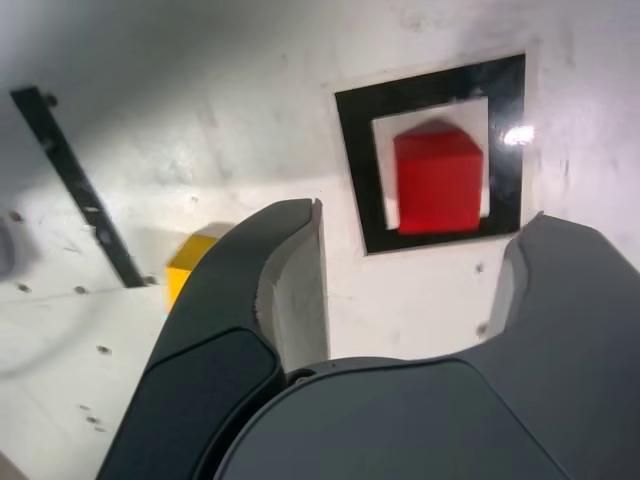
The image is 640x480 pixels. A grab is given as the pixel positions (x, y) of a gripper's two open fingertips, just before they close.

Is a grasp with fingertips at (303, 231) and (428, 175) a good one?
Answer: No

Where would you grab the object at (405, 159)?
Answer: [[373, 179], [490, 169]]

